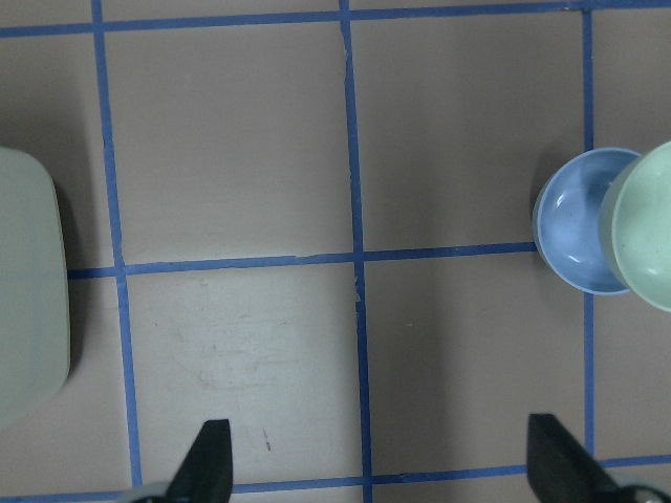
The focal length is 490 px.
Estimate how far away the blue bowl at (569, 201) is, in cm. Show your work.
Actual size ≈ 12.7 cm
Edges: (577, 287), (589, 151)
Apparent size = √((589 - 577)² + (287 - 151)²) = 137 px
Distance = focal length × actual size / apparent size = 490 × 12.7 / 137 = 45.4 cm
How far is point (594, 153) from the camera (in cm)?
44.8
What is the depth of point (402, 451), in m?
0.515
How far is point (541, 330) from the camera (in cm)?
51.1
